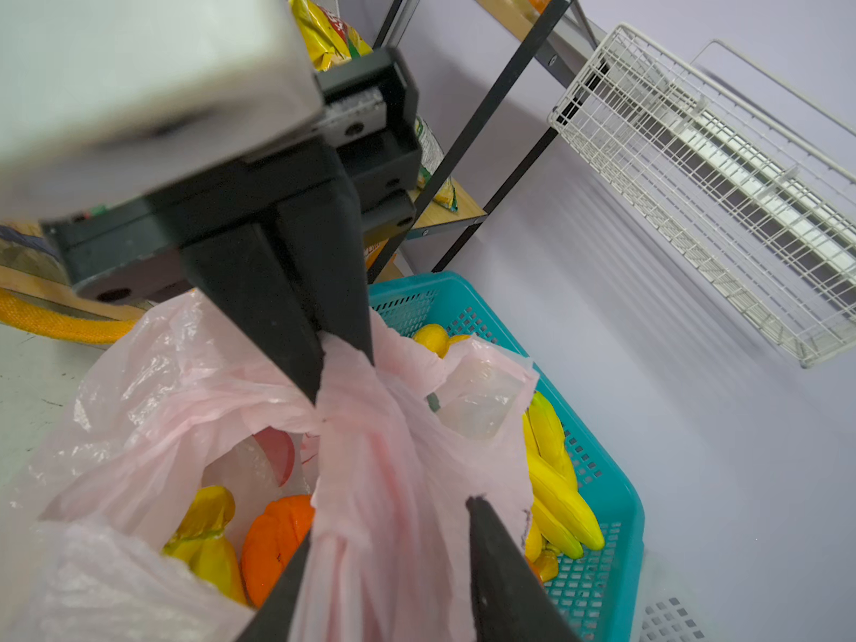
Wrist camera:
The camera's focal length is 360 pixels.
Q1. Forward distance along the tool axis, fingertips to the teal basket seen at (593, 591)? Give it in centimeters. Answer in a sentence.
A1. Depth-wise, along the approach, the teal basket lies in front of the fingers by 12.5 centimetres.

Q2. At what distance from the camera does the yellow woven handle appear? Give it in centimeters. Answer in a sentence.
A2. From the look of it, the yellow woven handle is 23.5 centimetres from the camera.

Q3. In which lateral direction, left or right, does the yellow woven handle sit relative to the gripper? Answer in a sentence.
A3. In the photo, the yellow woven handle is found to the left of the gripper.

Q4. Shift the hand to face the teal basket: how much over and up or down? Give it in centimeters. Answer in a sentence.
A4. You point straight at the teal basket after moving 17.7 centimetres right and 27.2 centimetres down.

